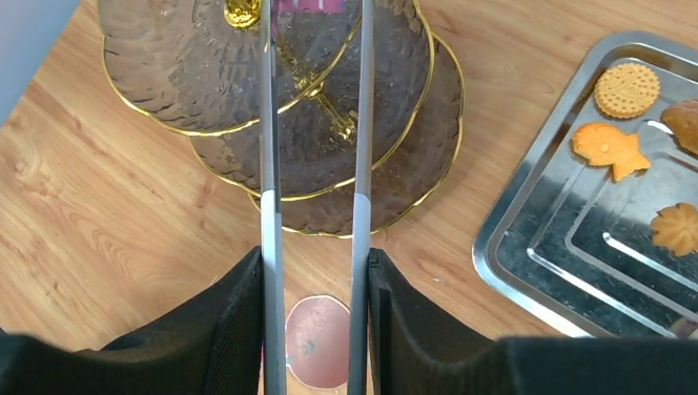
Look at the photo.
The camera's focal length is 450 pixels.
> I want the depth gap: how far behind pixel (x=637, y=53) is pixel (x=32, y=241)? Report lengths in m. Round it.
0.15 meters
> Could you estimate how far pixel (x=396, y=169) is from the camera? Report lengths in m. Round it.
0.43 meters
> What's the z-distance of pixel (x=444, y=266) from the camera? Report lengths in m. Round it.
0.42 meters
> is pixel (x=655, y=393) more distant from the lens than pixel (x=499, y=121)
Write 1 for yes and 0 for no.
0
> How much distance separates the camera from pixel (x=593, y=148)? Report lengths in m. Round it.
0.39 meters
> How far is pixel (x=637, y=53) from pixel (x=499, y=121)? Report lengths in m. Round it.
0.13 meters
